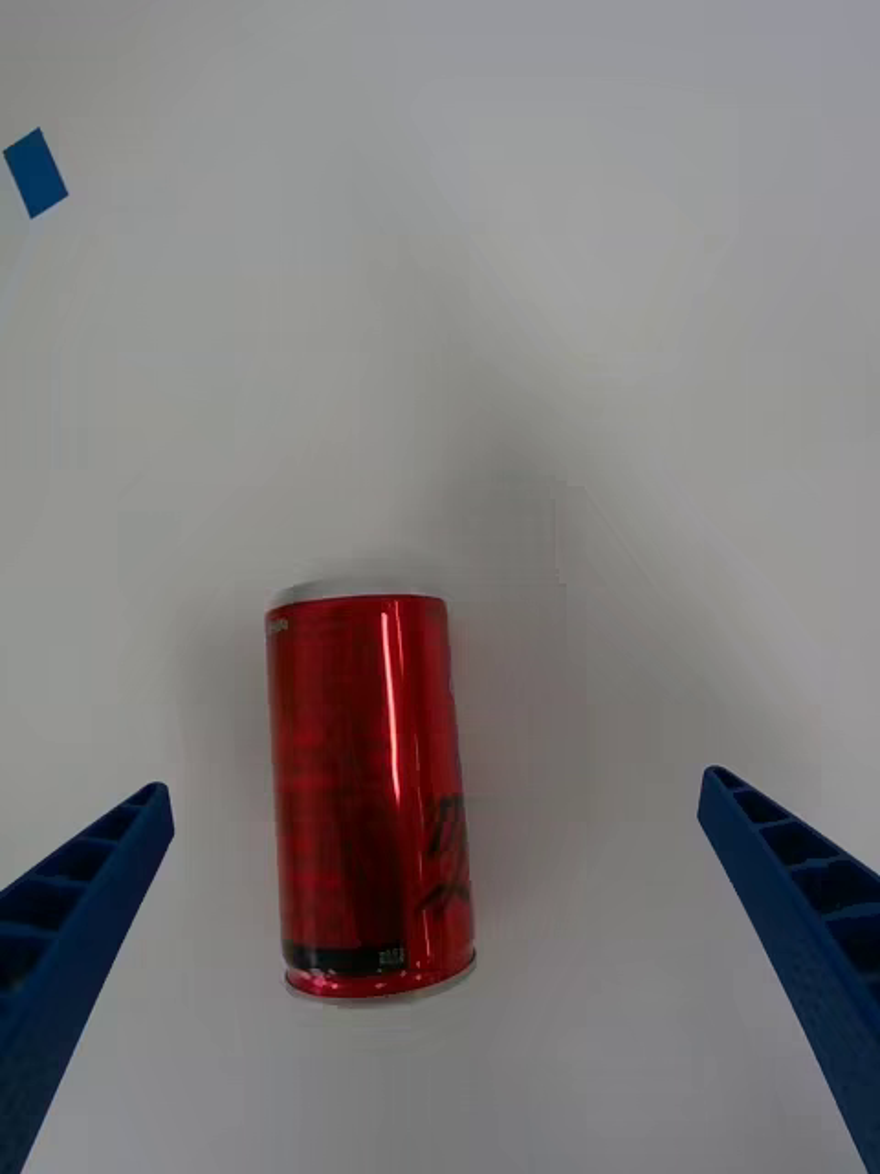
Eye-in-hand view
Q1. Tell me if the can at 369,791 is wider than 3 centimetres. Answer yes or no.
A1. yes

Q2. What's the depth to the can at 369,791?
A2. 17.9 centimetres

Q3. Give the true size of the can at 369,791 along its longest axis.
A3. 9.8 centimetres

